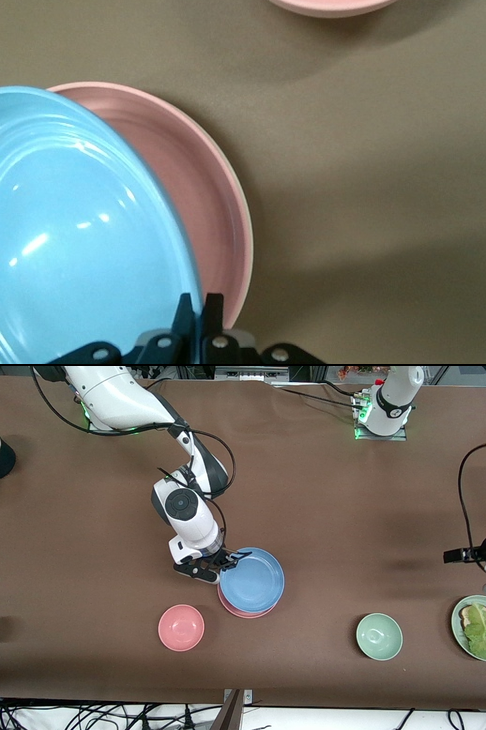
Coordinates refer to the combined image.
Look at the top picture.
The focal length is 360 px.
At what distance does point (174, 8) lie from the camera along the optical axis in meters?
0.239

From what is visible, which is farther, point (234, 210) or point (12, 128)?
point (234, 210)

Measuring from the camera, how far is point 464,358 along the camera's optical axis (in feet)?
0.737

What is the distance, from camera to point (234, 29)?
0.233 meters

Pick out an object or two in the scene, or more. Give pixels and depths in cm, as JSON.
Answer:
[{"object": "light blue plate", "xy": [48, 240], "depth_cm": 17.1}, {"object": "pink plate", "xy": [207, 202], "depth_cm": 23.0}]

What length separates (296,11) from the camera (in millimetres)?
183

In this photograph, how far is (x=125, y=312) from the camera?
0.546 feet

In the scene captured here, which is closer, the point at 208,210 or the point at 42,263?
the point at 42,263

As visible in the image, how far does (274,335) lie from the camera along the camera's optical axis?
0.244 metres

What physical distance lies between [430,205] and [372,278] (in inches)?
2.23

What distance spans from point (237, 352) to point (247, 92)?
0.165m

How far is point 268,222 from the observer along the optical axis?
0.240 m

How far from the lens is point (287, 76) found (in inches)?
9.06

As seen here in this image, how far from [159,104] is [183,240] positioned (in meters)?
0.097

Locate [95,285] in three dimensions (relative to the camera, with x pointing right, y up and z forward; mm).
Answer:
(-70, -49, 168)

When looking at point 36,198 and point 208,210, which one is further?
point 208,210

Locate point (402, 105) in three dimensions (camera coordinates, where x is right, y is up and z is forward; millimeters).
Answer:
(95, 46, 222)
